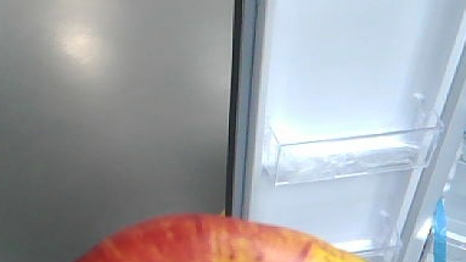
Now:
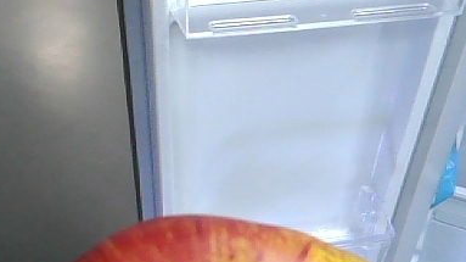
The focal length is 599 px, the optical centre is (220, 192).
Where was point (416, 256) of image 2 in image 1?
[448, 185]
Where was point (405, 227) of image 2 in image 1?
[450, 130]
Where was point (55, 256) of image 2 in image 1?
[112, 202]
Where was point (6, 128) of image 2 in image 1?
[58, 94]
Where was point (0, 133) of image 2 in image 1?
[53, 99]
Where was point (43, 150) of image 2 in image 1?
[93, 113]
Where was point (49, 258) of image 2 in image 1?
[107, 204]
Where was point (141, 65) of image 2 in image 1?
out of view
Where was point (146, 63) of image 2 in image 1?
out of view
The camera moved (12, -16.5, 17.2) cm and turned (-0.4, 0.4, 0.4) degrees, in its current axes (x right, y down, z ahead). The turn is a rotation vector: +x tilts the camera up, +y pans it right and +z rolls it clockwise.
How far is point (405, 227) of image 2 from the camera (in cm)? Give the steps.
Same point in image 1: (450, 130)
Lens distortion: small
Without the rotation = (450, 130) rotated by (0.4, -0.4, -0.4) degrees = (445, 124)
Disparity in y = 124 - 227 = -103 px
Pixels from centre = 124 - 192 = -68 px
Depth = (focal length * move down - pixels from centre * move ahead) / disparity = (599 * (-16.5) - (-68) * 17.2) / (-103) = (-9883.5 - (-1169.6)) / (-103) = -8713.9 / (-103) = 84.6 cm
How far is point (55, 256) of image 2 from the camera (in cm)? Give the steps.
Same point in image 1: (112, 202)
Lens distortion: small
Without the rotation = (112, 202) rotated by (0.4, -0.4, -0.4) degrees = (108, 199)
Disparity in y = 199 - 256 = -57 px
Pixels from centre = 199 - 192 = 7 px
Depth = (focal length * move down - pixels from centre * move ahead) / disparity = (599 * (-16.5) - 7 * 17.2) / (-57) = (-9883.5 - 120.4) / (-57) = -10003.9 / (-57) = 175.5 cm
